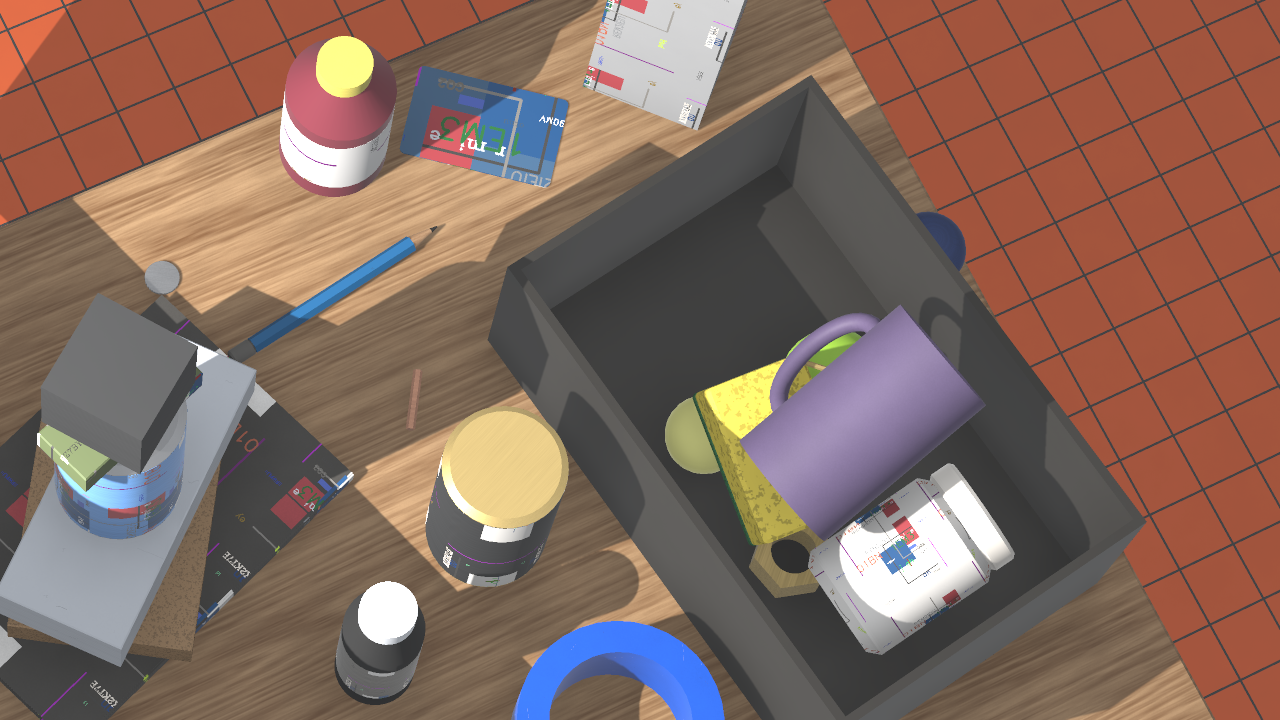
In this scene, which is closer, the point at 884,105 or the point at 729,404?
the point at 729,404

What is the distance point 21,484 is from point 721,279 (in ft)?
1.32

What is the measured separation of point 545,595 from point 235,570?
0.17 m

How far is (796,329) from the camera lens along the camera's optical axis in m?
2.44

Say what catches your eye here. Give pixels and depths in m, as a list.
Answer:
- bottle (337,116): 2.347 m

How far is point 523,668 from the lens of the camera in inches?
93.13

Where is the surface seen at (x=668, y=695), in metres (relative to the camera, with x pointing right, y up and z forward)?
(0.015, -0.179, 2.356)

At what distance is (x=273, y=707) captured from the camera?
7.685 feet

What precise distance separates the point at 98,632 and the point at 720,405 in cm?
34.8

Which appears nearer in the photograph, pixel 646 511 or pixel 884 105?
pixel 646 511

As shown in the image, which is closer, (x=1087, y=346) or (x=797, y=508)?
(x=797, y=508)

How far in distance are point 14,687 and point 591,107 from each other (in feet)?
1.52

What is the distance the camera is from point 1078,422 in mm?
3367

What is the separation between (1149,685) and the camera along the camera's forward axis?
7.889ft

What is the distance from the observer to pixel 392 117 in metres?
2.38

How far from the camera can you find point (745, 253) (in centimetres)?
245.3

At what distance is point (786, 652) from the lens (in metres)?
2.26

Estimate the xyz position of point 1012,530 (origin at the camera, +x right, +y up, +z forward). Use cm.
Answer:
(20.5, -9.4, 242.0)
